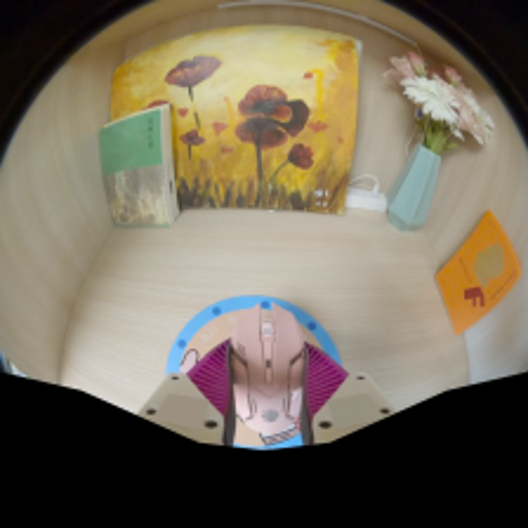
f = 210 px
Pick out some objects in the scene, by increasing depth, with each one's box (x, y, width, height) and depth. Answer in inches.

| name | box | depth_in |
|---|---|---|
| round blue mouse pad | [167, 295, 175, 155] | 10.0 |
| green book | [99, 104, 80, 122] | 10.9 |
| light blue vase | [387, 144, 54, 87] | 12.6 |
| white power strip | [346, 174, 41, 38] | 16.3 |

